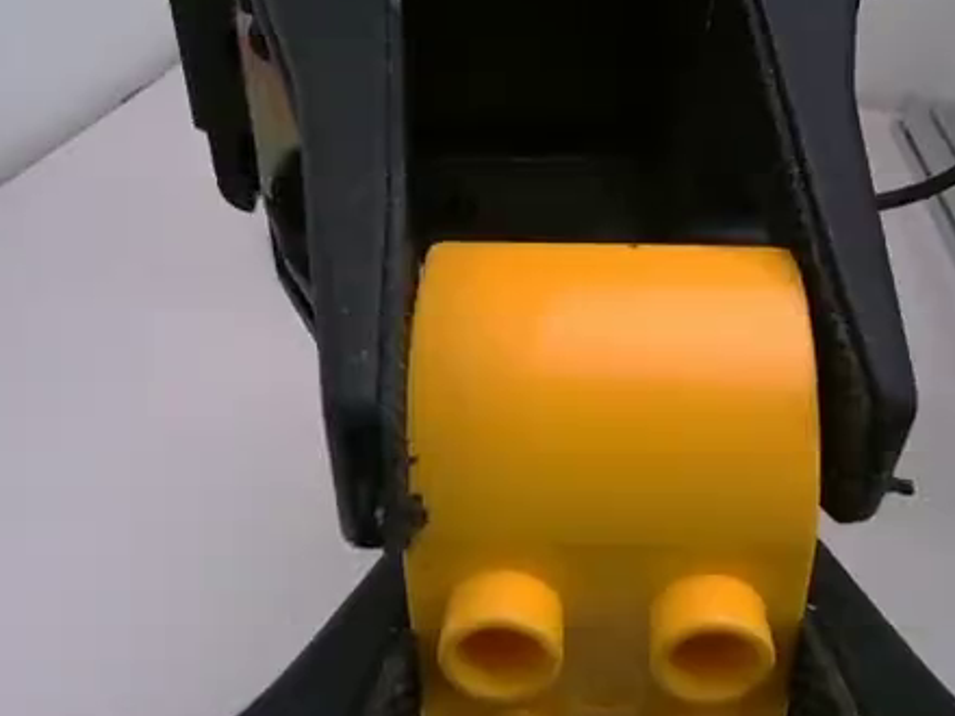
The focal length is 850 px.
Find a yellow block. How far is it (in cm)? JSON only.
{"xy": [613, 400], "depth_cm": 6.4}
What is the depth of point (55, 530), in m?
0.354
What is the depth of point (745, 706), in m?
0.073
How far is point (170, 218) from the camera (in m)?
0.560
